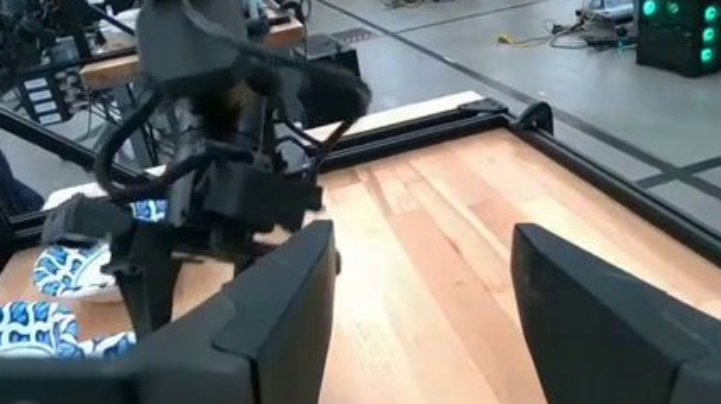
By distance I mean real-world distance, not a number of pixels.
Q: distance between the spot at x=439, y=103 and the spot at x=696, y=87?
287 centimetres
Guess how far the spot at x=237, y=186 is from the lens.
31 centimetres
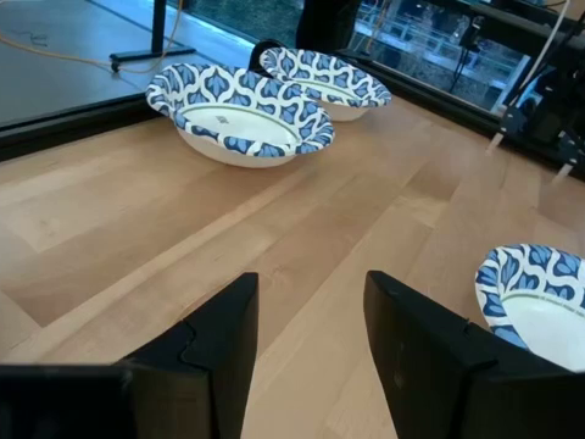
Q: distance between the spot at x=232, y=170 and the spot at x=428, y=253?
19 centimetres
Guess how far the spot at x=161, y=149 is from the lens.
35 centimetres
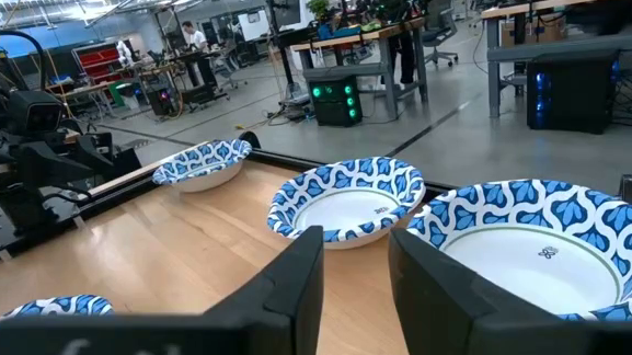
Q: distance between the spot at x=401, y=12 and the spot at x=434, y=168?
191 centimetres
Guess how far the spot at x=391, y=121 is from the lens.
362 centimetres
